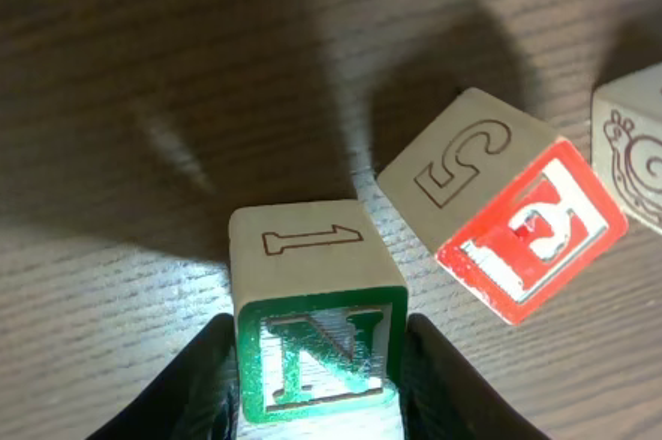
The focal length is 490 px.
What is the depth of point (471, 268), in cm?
8.5
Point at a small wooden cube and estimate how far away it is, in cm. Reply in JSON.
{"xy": [496, 193], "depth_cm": 8.1}
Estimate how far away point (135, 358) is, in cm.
11.3
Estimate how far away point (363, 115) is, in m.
0.102
